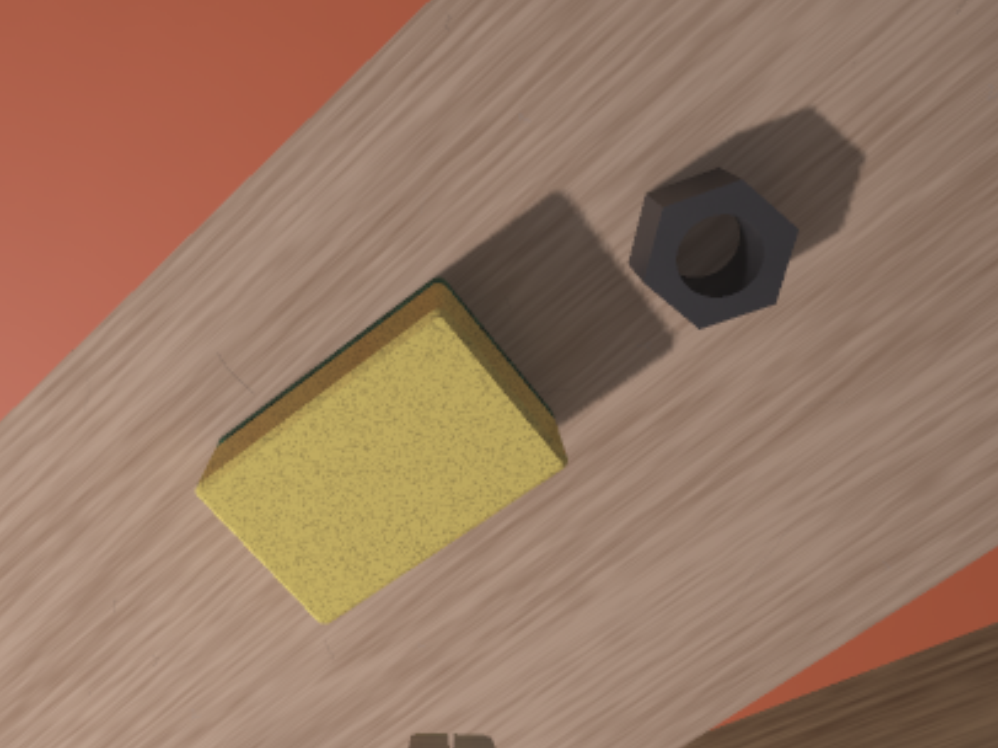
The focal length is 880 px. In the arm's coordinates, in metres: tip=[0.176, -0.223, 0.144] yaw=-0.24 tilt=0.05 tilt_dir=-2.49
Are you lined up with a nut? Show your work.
Nut: at (741, 274)
Going straight down, the gripper lands at: (437, 387)
Error right in the picture ≈ 0.088 m
Error up in the picture ≈ 0.030 m
Picture right, in the arm's axes = (cos(yaw), sin(yaw)) = (cos(-0.24), sin(-0.24)) = (0.971, -0.238)
Picture up, in the arm's axes = (-sin(yaw), cos(yaw)) = (0.238, 0.971)
Move = error right × picture right + error up × picture up = 0.088 × (0.971, -0.238) + 0.030 × (0.238, 0.971) = (0.093, 0.008) m
New position = tip + move = (0.176, -0.223) + (0.093, 0.008) = (0.269, -0.215) m
Length of the move = √(0.093² + 0.008²) = 0.093 m
Lined up (within 0.02 m)? 0.093 ≥ 0.02, so no
